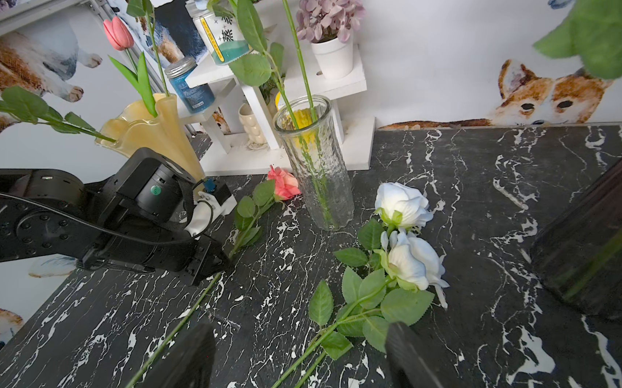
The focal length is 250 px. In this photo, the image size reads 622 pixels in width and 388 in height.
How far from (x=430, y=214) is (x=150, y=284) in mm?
515

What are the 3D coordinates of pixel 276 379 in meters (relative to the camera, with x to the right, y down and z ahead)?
(-0.044, 0.218, 0.305)

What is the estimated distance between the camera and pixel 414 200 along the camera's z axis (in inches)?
13.38

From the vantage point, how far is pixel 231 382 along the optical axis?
31.7cm

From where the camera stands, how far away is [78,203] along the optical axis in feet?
0.81

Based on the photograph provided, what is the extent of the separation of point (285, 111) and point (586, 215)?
0.32 metres

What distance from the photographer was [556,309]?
0.28 m

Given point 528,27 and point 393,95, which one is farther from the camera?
point 393,95

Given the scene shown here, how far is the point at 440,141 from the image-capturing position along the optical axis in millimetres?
485

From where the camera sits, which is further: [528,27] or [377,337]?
[528,27]

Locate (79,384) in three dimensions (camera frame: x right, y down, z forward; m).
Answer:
(-0.371, 0.286, 0.375)

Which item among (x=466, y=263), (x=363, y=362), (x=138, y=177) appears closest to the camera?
(x=138, y=177)

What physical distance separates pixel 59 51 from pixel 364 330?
34.70 inches

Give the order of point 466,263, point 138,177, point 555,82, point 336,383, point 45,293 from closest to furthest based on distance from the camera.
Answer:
point 336,383 → point 138,177 → point 466,263 → point 555,82 → point 45,293

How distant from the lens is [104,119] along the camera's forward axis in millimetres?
671

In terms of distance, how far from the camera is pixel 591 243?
0.23m

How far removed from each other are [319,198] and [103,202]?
26.7 centimetres

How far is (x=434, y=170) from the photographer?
44.4 cm

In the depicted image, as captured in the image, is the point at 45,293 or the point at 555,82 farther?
the point at 45,293

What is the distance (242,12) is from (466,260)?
0.40 metres

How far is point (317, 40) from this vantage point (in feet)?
1.23

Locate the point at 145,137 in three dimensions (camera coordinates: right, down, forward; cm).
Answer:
(-27.4, -8.7, 39.4)
